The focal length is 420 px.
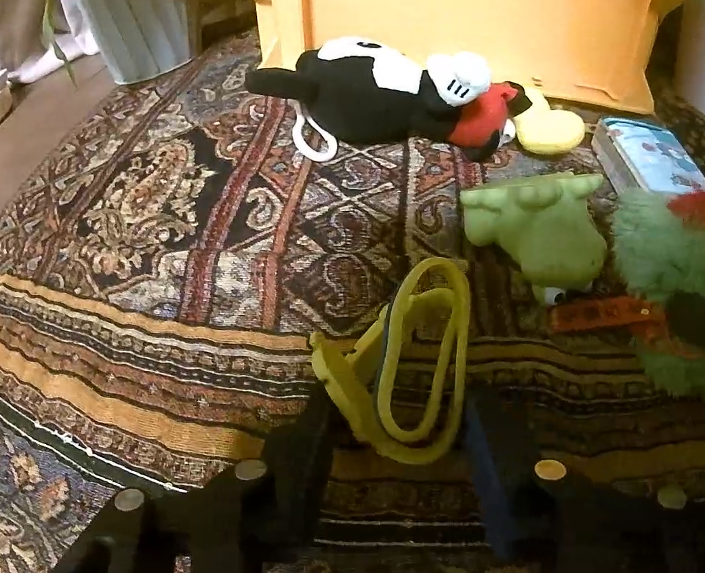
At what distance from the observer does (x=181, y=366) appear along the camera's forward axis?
0.139 meters

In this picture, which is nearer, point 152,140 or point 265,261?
point 265,261

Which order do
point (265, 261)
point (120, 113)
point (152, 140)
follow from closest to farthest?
point (265, 261), point (152, 140), point (120, 113)

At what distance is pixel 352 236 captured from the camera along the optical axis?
0.566 feet

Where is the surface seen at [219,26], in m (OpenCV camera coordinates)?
(-0.159, -0.292, 0.390)

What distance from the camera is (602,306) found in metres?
0.131

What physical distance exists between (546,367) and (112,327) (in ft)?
0.550

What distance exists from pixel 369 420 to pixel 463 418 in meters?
0.025

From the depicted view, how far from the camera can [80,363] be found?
141 mm

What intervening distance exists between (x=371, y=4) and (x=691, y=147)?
252mm

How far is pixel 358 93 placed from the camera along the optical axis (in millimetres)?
176

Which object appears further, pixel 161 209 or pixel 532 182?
pixel 161 209

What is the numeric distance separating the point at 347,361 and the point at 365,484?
0.037 meters

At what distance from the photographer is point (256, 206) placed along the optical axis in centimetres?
18.9

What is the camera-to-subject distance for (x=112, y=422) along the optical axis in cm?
12.6

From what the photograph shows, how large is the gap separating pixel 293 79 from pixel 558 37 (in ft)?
0.574

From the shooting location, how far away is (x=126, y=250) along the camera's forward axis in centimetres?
17.6

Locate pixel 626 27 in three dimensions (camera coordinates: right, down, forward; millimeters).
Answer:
(173, -172, 188)

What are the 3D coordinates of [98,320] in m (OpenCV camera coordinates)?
(-0.109, 0.014, 0.154)

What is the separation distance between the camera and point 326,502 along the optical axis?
10.8 centimetres

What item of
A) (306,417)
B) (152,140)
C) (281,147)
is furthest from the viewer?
(152,140)

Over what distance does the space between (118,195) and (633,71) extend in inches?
13.42

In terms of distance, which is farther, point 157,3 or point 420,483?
point 157,3
